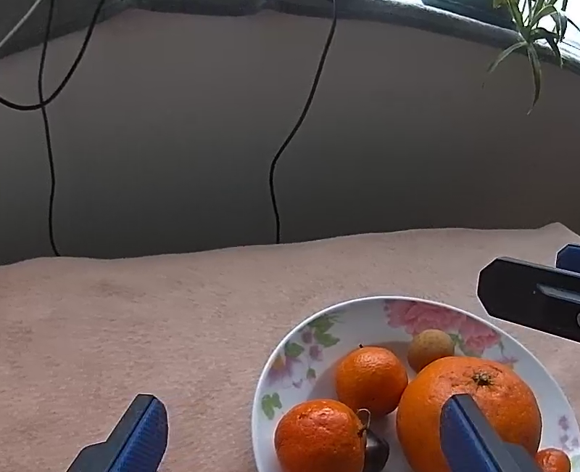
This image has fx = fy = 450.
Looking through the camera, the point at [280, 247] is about 35 cm away.
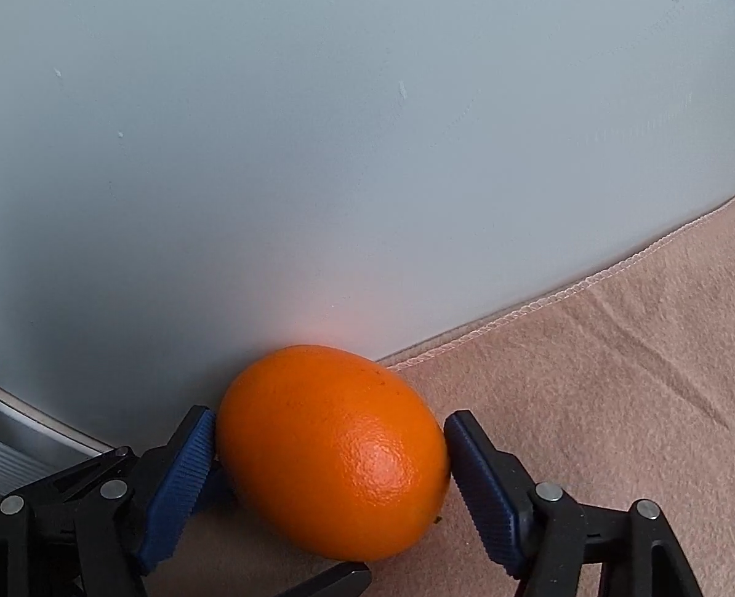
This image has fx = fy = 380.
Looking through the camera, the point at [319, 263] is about 9 cm away.
